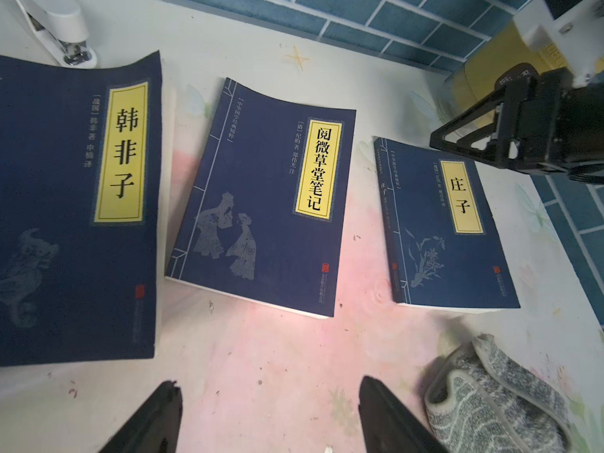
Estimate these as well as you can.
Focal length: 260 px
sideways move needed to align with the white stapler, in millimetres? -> Left by 133 millimeters.
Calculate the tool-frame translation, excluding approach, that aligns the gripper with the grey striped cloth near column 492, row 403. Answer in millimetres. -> Right by 202 millimeters, down by 147 millimeters.
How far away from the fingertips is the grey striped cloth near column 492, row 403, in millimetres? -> 264 millimeters.
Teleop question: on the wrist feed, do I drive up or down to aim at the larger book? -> Up.
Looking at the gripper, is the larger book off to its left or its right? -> Left.
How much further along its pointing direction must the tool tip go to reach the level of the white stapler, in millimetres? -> 142 millimeters.
